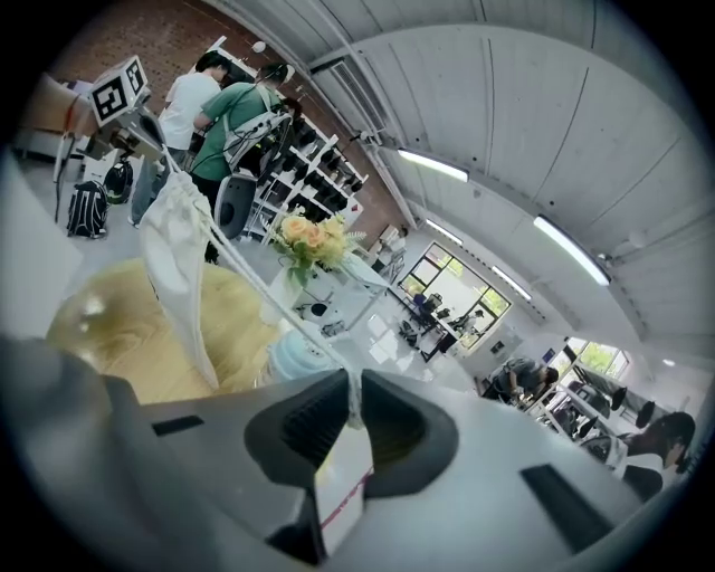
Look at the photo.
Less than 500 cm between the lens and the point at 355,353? Yes.
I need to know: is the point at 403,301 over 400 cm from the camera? Yes.
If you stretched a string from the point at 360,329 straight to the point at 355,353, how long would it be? It's about 58 cm.
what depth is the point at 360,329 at It's about 252 cm away.
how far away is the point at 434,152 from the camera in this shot 222 cm.
